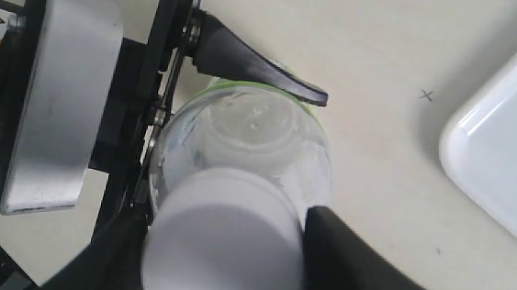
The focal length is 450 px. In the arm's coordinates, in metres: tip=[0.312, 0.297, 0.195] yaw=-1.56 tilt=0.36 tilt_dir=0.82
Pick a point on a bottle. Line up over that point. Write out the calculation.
Bottle: at (228, 262)
Where the gripper would land: (227, 242)
Gap right in the image: about 0.005 m
Gap up in the image: about 0.003 m
Image right, in the arm's axes = (cos(yaw), sin(yaw)) = (cos(-1.56), sin(-1.56)) = (0.011, -1.000)
Image up, in the arm's axes = (-sin(yaw), cos(yaw)) = (1.000, 0.011)
Move = gap right * image right + gap up * image up = 0.005 * (0.011, -1.000) + 0.003 * (1.000, 0.011) = (0.003, -0.005) m
Target = tip + move = (0.312, 0.297) + (0.003, -0.005) = (0.315, 0.292) m
Length of the move = sqrt(0.003^2 + (-0.005)^2) = 0.006 m
Lined up before moving (within 0.02 m)? 0.006 < 0.02, so yes
